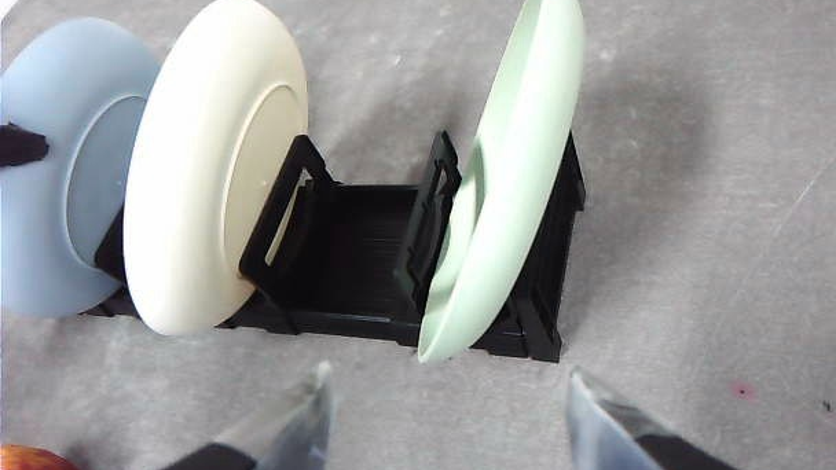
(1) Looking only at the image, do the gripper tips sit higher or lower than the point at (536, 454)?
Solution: The gripper tips are higher in the image.
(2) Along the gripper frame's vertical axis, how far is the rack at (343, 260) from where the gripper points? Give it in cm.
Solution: Move 8.1 cm down.
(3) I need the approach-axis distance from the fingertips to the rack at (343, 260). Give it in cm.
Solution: Close to 29.2 cm.
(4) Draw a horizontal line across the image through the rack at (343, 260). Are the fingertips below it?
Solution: Yes.
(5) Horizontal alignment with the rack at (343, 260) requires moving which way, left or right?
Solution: I'm going with left.
